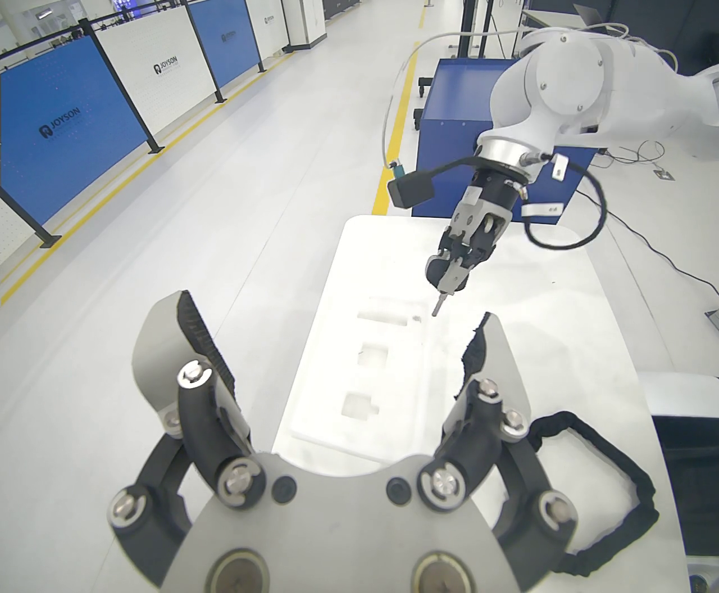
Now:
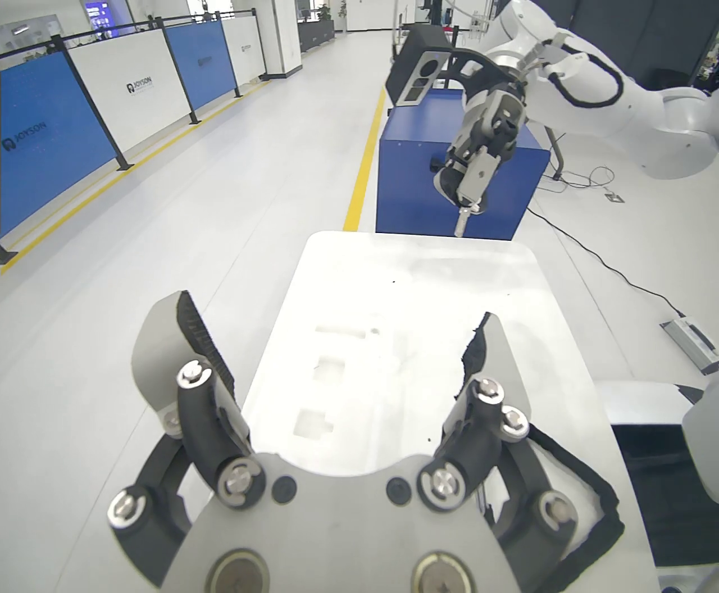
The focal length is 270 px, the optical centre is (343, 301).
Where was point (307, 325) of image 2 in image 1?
[349, 311]
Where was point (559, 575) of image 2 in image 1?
[594, 556]
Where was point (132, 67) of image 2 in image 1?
[158, 47]
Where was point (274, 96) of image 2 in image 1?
[299, 69]
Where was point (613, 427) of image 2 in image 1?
[654, 418]
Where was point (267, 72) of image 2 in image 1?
[290, 44]
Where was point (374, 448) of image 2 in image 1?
[419, 431]
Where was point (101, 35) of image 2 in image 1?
[123, 16]
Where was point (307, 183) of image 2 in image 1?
[335, 161]
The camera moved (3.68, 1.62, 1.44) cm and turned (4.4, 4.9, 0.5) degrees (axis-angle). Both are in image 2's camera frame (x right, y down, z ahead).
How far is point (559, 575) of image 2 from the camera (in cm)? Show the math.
In image 1: (594, 556)
Lens distortion: too large to triangulate
Depth ≈ 27.1 cm
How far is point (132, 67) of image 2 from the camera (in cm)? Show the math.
In image 1: (158, 47)
Lens distortion: too large to triangulate
Depth ≈ 256.2 cm
